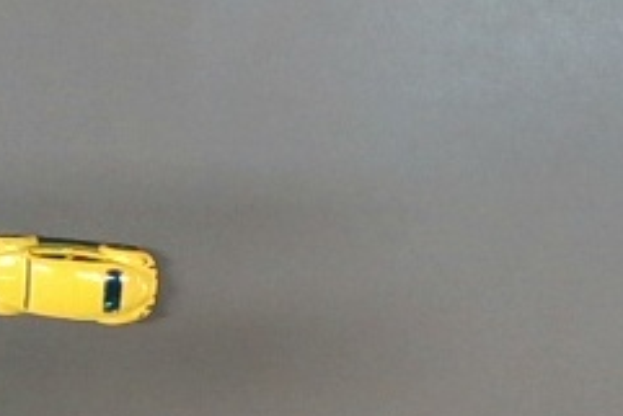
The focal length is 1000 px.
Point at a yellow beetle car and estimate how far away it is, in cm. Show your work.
Position in the image: (68, 282)
Endpoints: (65, 318), (71, 244)
Span in the image = sqrt((71 - 65)^2 + (318 - 244)^2) = 74 px
True span: about 4.3 cm
Depth = focal length * true span / span in the image = 1000 * 4.3 / 74 = 58.1 cm
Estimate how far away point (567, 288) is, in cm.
61.5
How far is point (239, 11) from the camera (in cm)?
60.1
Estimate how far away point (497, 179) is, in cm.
61.0
